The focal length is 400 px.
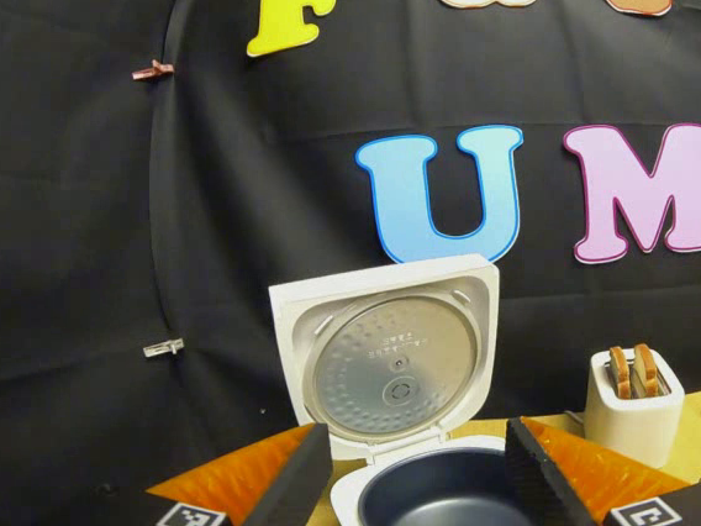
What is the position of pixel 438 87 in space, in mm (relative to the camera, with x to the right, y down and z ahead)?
(171, -409, 719)

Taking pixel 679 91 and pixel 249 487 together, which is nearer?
pixel 249 487

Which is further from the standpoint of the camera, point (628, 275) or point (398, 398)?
point (628, 275)

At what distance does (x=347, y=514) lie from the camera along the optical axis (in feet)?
1.109

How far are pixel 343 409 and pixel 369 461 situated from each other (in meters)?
0.099

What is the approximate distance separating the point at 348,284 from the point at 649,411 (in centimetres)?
44.4

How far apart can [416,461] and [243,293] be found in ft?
1.976

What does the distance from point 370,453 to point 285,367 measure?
0.180m

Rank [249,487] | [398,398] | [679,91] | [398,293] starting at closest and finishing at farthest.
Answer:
[249,487] → [398,293] → [398,398] → [679,91]

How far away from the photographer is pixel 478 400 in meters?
0.446

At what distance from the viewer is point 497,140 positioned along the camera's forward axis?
2.296 ft

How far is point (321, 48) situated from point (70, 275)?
77.0 centimetres

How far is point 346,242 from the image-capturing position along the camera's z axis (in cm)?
81.6

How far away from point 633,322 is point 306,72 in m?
0.947

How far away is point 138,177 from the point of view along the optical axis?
831 millimetres

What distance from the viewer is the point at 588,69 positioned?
24.18 inches

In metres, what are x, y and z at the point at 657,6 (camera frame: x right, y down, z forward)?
(0.681, -0.679, 0.510)

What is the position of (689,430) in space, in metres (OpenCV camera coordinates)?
(0.571, 0.351, 0.438)

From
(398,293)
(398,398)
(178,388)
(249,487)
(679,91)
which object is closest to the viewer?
(249,487)

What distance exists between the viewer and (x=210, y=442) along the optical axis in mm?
896

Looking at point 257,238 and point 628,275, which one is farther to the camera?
point 257,238

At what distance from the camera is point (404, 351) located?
40.2cm

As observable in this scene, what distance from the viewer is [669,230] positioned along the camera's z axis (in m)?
0.607
